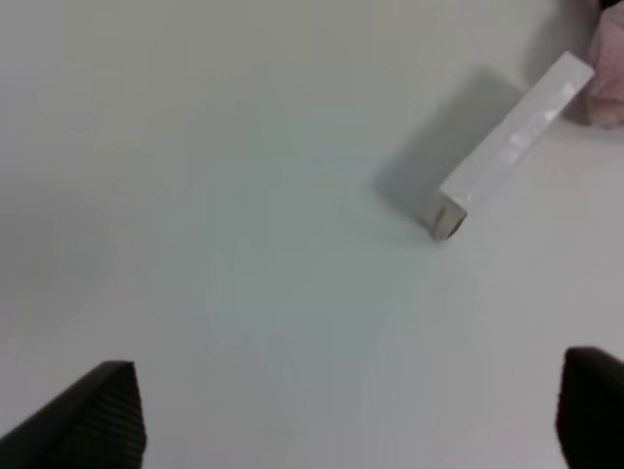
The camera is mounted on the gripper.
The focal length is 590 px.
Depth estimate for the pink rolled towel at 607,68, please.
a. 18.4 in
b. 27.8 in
a.

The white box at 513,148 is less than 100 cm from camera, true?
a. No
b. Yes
b.

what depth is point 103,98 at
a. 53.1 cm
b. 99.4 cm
a.

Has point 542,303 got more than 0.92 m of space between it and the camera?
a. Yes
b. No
b.

